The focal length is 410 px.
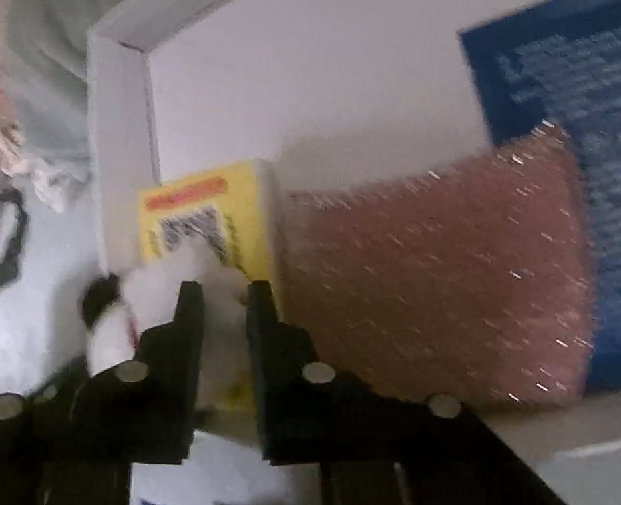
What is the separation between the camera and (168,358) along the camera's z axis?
3.49 inches

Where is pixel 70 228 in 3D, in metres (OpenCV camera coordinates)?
(-0.215, -0.017, 0.322)

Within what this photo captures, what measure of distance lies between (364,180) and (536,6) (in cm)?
9.0

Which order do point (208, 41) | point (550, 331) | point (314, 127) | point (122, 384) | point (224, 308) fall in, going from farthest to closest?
point (208, 41) > point (314, 127) > point (224, 308) > point (550, 331) > point (122, 384)

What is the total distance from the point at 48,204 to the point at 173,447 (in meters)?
0.377

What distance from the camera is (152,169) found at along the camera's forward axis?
192mm

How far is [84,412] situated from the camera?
0.067m

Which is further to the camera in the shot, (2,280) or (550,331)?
(2,280)

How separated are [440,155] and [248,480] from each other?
0.486ft

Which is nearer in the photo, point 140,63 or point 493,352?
point 493,352

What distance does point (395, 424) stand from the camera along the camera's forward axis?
3.03 inches

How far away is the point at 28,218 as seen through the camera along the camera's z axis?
0.397 m

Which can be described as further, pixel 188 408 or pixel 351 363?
pixel 351 363

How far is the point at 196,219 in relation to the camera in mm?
159

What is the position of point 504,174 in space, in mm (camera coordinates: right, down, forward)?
(57, -20, 108)

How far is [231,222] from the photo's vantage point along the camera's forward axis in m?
0.152

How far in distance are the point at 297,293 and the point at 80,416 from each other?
0.089 metres

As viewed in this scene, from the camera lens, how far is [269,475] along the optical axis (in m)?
0.153

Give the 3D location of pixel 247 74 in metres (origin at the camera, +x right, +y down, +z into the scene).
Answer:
(-0.026, -0.077, 0.163)

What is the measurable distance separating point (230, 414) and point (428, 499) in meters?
0.104

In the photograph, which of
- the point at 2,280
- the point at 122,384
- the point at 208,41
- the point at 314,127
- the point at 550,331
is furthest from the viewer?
the point at 2,280

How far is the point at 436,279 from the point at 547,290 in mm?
35

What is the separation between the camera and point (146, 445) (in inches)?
2.68
